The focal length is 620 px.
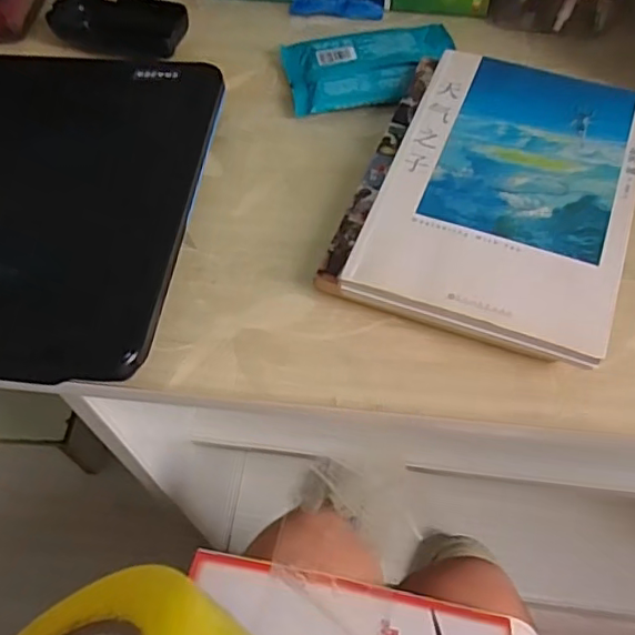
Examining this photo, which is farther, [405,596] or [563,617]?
[563,617]

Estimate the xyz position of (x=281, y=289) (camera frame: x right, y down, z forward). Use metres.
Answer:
(-0.023, -0.018, 0.388)

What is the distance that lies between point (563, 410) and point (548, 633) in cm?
85.1

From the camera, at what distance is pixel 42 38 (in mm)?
515

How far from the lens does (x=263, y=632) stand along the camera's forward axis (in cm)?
38.1

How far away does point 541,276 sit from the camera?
34.4 cm

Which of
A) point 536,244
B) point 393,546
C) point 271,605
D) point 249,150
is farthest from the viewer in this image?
point 393,546

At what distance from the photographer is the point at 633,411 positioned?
33.3 cm

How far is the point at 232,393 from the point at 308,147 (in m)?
0.194

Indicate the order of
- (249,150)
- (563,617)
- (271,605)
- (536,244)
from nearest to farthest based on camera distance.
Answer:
(536,244) < (271,605) < (249,150) < (563,617)

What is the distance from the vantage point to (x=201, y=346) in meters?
0.364

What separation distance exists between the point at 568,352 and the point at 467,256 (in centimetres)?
7.5

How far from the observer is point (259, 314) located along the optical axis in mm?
378

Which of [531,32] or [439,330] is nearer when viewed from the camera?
[439,330]

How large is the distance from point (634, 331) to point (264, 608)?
28.0 centimetres

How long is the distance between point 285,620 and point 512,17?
481 mm

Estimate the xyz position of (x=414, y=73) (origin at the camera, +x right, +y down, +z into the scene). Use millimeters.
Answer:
(72, -180, 460)

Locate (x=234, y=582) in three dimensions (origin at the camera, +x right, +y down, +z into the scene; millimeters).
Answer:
(-53, 171, 401)

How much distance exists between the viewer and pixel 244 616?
1.265 ft

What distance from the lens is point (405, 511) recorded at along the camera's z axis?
0.887 meters

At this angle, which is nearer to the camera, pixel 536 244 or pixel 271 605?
pixel 536 244

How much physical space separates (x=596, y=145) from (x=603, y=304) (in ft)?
0.388

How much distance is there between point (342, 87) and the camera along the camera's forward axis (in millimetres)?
458
